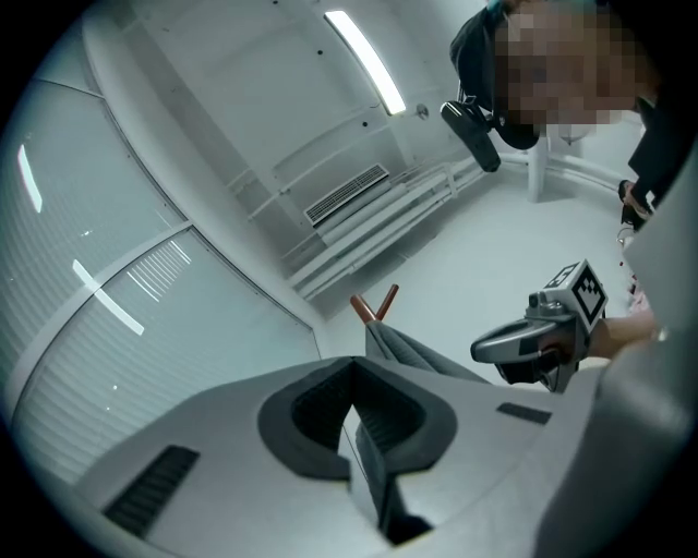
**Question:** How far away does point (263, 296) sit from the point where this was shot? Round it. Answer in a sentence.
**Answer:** Point (263, 296) is at a depth of 0.94 m.

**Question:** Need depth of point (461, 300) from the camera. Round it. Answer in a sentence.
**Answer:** Point (461, 300) has a depth from the camera of 1.08 m.

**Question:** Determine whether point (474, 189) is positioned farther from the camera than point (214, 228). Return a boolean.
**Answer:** True

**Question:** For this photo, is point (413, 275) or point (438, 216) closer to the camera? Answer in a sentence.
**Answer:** Checking point (413, 275) against point (438, 216), the one with less depth is point (413, 275).

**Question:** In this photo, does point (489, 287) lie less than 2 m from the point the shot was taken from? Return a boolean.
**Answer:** True

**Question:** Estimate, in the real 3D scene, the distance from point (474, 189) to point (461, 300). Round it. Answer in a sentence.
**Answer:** Point (474, 189) and point (461, 300) sit about 1.82 m from each other.

